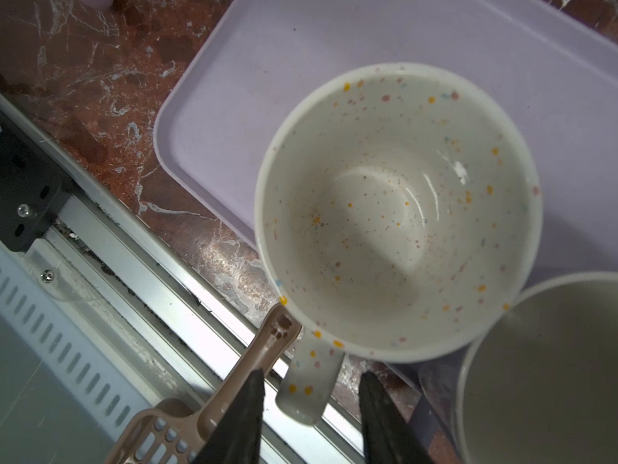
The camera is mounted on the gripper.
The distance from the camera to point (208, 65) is 196 millimeters.
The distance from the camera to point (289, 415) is 91 millimeters.
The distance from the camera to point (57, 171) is 205 millimeters.
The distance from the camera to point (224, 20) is 189 millimeters.
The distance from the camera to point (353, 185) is 171 millimeters.
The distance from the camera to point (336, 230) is 172 millimeters.
